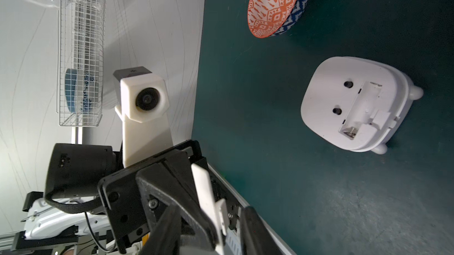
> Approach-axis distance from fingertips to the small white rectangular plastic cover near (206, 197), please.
1.3 centimeters
